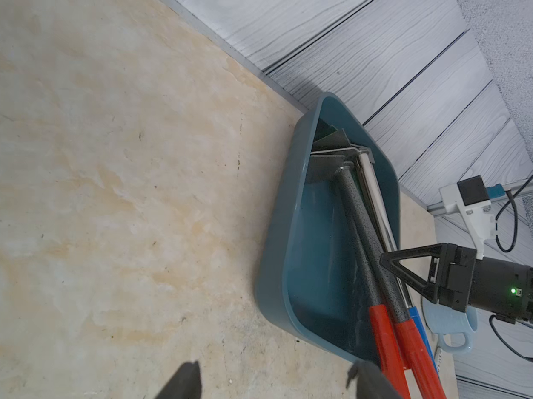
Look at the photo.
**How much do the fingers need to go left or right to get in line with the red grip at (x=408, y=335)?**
right 173 mm

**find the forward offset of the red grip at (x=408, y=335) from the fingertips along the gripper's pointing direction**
190 mm

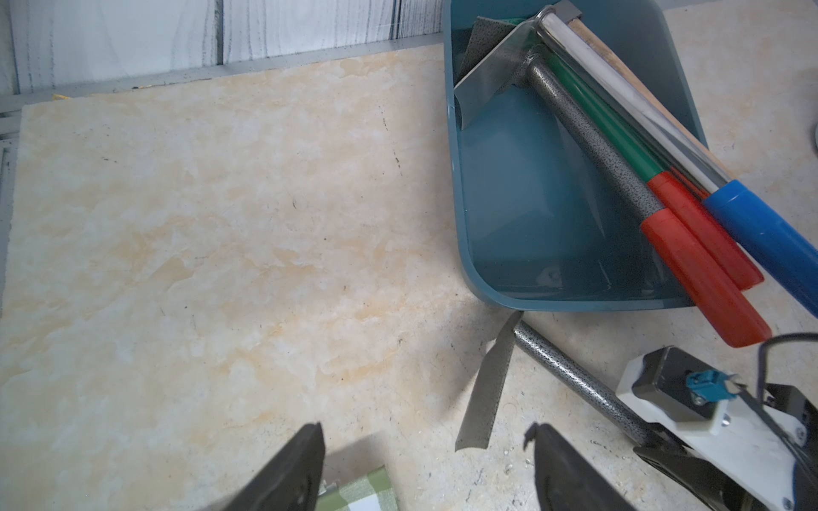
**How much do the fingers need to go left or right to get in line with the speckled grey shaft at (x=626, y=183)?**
right 181 mm

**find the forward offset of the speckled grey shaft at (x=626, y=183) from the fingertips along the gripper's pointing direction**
193 mm

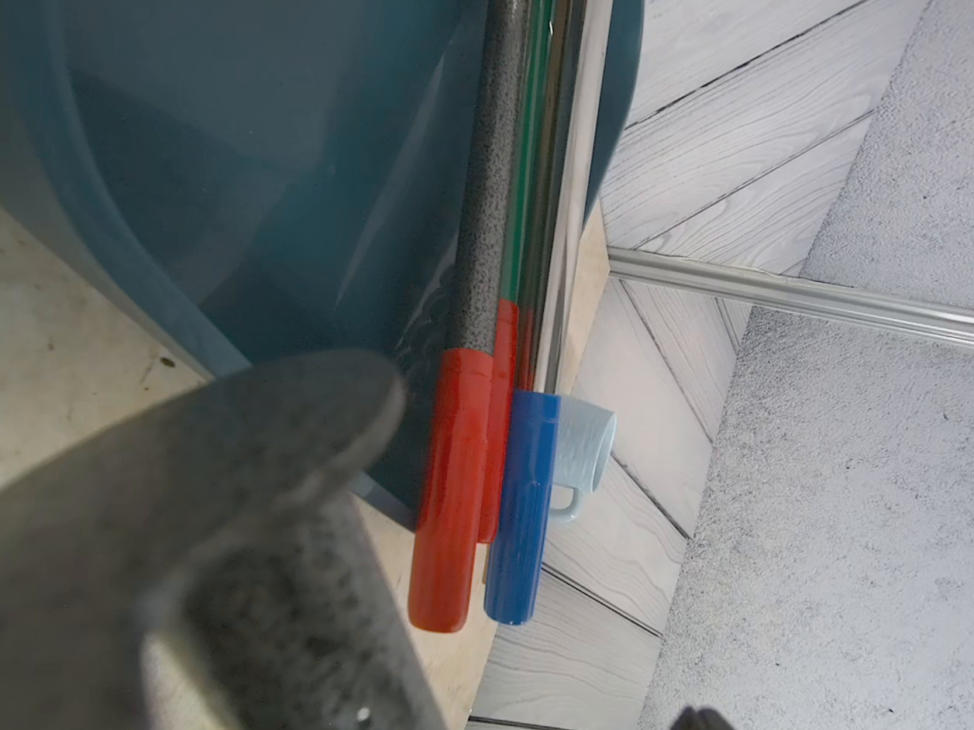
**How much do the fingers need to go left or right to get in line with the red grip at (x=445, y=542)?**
left 22 mm

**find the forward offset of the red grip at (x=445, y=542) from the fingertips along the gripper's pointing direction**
98 mm

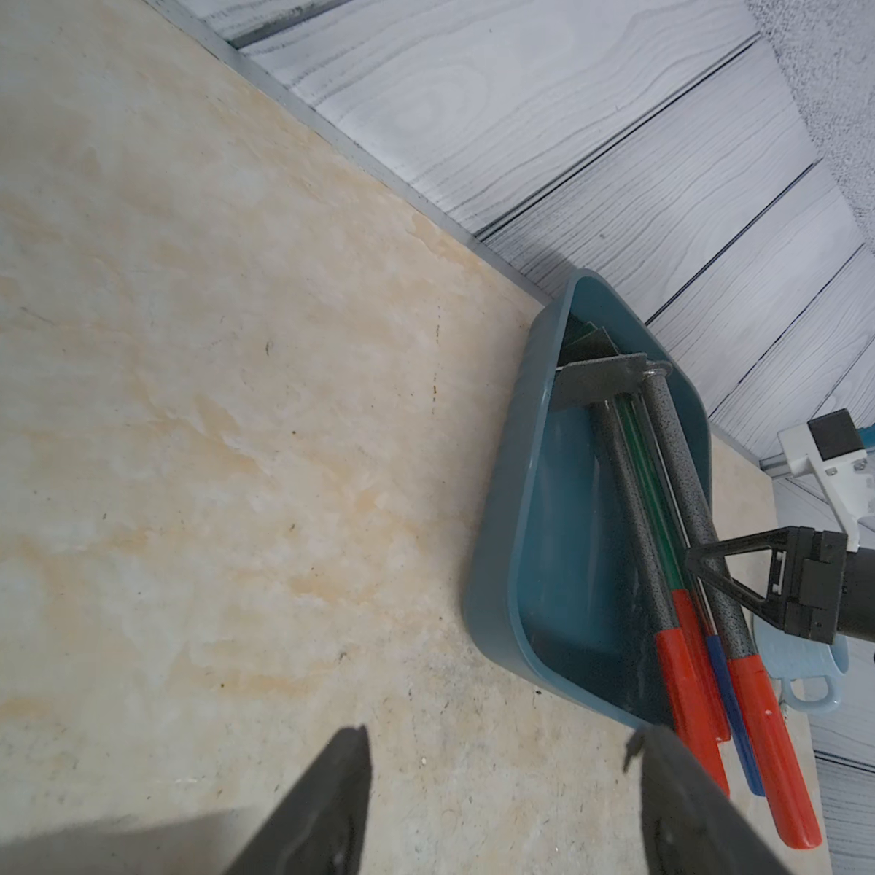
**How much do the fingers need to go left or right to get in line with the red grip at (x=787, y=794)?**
right 198 mm

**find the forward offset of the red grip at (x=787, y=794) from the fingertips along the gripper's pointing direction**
136 mm

